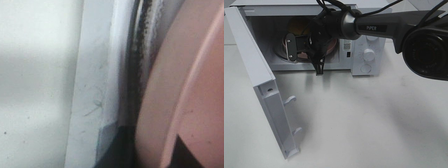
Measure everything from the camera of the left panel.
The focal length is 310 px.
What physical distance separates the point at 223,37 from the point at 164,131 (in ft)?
0.210

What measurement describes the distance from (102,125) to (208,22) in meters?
0.063

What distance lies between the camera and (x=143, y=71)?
0.118 m

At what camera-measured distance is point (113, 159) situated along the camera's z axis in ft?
0.298

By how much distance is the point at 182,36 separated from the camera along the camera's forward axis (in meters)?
0.090

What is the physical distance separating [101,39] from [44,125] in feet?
0.219

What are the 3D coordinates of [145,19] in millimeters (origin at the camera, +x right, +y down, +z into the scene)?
(12, -24, 114)

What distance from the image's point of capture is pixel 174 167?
0.086m

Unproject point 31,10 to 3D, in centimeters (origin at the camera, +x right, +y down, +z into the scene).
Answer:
(-3.8, -3.6, 15.4)

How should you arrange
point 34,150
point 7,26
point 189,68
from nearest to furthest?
point 189,68 → point 7,26 → point 34,150

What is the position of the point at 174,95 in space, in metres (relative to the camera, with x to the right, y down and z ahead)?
(0.017, 0.003, 0.086)

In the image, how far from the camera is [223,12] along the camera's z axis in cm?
8.2

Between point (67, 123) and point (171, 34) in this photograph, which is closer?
point (171, 34)

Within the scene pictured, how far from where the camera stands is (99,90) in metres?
0.128

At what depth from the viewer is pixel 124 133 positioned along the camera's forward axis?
108mm

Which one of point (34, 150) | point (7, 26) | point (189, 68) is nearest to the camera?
point (189, 68)

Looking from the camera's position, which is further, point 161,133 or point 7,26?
point 7,26

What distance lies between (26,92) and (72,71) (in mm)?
26

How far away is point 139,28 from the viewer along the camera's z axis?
0.115 m

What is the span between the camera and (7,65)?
0.154 m

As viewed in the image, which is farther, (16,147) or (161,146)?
(16,147)

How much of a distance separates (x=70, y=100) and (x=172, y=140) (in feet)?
0.318

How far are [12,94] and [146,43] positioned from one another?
0.253 feet
